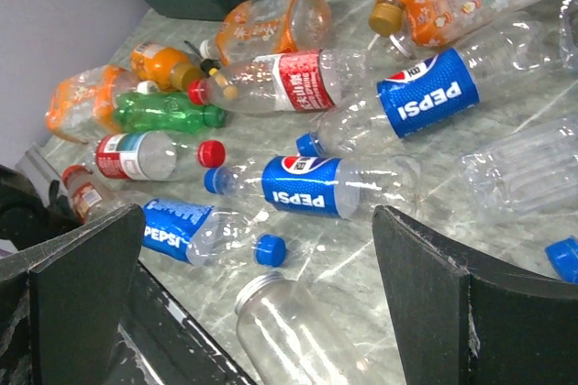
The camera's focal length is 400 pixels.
To crop away whatever lies beyond the blue cap located at (567, 256), on the side opposite the green bottle located at (159, 110), which edge of the image would you trim, left or right? Answer: right
If the only one of the blue cap located at (567, 256) and the green bottle located at (159, 110) left unmoved is the one nearest the lens, is the green bottle located at (159, 110) left unmoved? Answer: no
Ranked by vertical place in the image, with rank 1 nearest the top edge, which of the blue cap located at (567, 256) or the green bottle located at (159, 110) has the lower-numbered rank? Answer: the green bottle
Relative to the green bottle located at (159, 110), is a rightward gripper move in the camera view a move toward or away from it? Answer: away from
Which side of the blue cap located at (567, 256) is its far side from the gripper, right or left, as the camera sees it? Answer: right
Suppose a laser rangefinder on the camera measures both. Which reflection returns later, the green bottle located at (159, 110) or the blue cap located at (567, 256)? Answer: the green bottle
